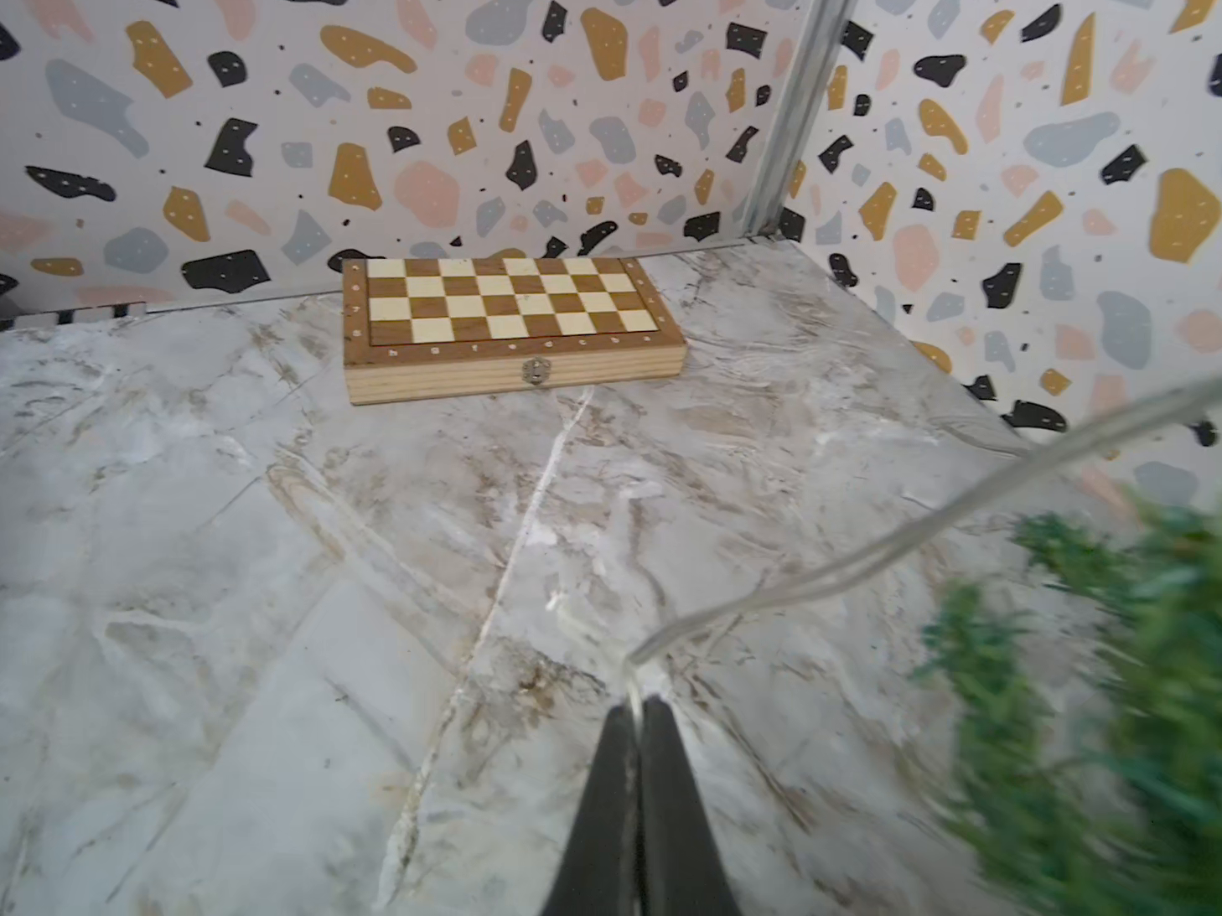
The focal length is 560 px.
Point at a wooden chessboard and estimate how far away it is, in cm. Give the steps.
Pixel: (453, 327)
Edges: (343, 333), (664, 305)
Span in the image = sqrt((664 - 343)^2 + (333 - 305)^2) = 322 px
Actual span ≈ 23.6 cm
Depth = focal length * actual span / span in the image = 560 * 23.6 / 322 = 41.0 cm
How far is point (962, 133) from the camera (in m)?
0.523
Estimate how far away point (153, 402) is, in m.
0.337
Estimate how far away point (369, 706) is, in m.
0.250
